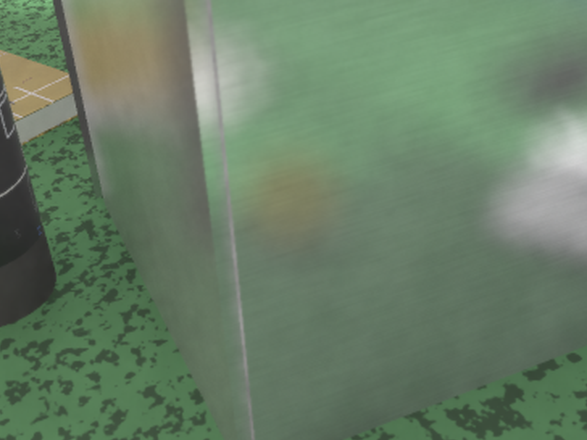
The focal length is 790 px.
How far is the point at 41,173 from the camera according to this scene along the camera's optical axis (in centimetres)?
58.4

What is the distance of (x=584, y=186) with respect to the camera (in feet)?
1.148

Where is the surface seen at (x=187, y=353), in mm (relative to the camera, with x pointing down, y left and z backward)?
(69, 54, -398)

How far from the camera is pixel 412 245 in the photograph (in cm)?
32.2

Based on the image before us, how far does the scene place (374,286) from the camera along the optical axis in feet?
1.066

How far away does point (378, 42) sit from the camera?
26.5cm

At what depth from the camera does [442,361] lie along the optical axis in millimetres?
372

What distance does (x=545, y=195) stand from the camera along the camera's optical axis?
1.122ft

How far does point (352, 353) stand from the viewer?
341 mm

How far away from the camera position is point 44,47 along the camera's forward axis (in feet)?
2.597
